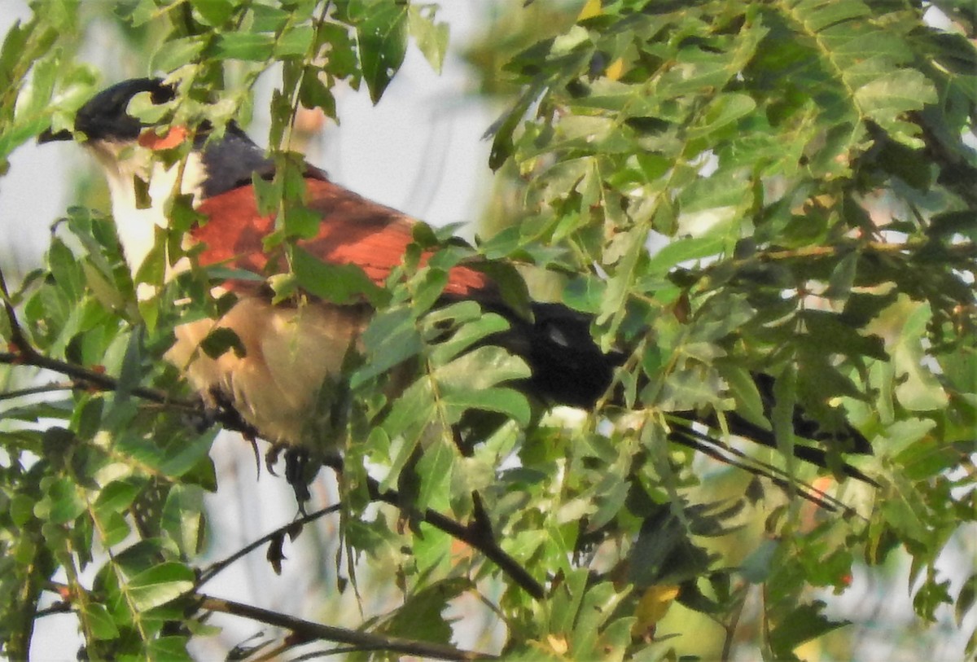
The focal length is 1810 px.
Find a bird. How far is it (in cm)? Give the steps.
Position in the image: (319, 324)
Endpoints: (44, 137), (865, 476)
Span in pixels = √((865 − 44)² + (476 − 137)²) = 888 px
True span ≈ 42.5 cm
Depth = focal length × true span / span in pixels = 1810 × 42.5 / 888 = 86.6 cm
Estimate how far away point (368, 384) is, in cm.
63.2
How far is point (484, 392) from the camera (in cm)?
61.9
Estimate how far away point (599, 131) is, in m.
0.613
